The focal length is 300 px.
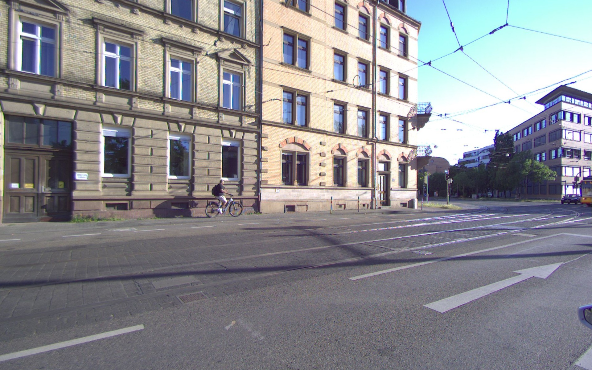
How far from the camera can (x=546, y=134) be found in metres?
64.6

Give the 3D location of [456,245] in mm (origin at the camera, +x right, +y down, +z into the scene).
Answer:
(3763, 1327, 7213)

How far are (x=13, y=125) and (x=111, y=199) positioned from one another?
485 cm

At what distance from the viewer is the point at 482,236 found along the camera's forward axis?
8.91 metres

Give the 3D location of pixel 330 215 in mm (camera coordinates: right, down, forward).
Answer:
(1583, 1333, 14812)

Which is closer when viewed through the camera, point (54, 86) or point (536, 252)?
point (536, 252)

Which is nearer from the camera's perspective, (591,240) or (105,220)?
(591,240)

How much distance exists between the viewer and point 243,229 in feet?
31.8

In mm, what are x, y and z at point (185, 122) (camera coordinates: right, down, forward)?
(-5459, -3000, 14630)

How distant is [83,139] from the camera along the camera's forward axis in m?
12.3

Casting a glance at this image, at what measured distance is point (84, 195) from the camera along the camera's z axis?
1230cm

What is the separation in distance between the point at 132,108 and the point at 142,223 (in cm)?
550

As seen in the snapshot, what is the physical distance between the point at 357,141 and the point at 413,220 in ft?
32.1

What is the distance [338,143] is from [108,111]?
524 inches

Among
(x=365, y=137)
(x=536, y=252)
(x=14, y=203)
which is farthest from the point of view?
(x=365, y=137)

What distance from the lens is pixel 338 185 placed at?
2076 centimetres

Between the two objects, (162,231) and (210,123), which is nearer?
(162,231)

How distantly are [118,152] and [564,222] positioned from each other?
74.4 feet

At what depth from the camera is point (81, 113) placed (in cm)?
1225

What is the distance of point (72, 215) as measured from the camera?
39.1ft

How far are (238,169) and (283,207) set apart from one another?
3.41 meters

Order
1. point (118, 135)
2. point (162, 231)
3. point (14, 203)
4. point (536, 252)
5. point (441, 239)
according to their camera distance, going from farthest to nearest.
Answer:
point (118, 135), point (14, 203), point (162, 231), point (441, 239), point (536, 252)

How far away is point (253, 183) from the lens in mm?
16882
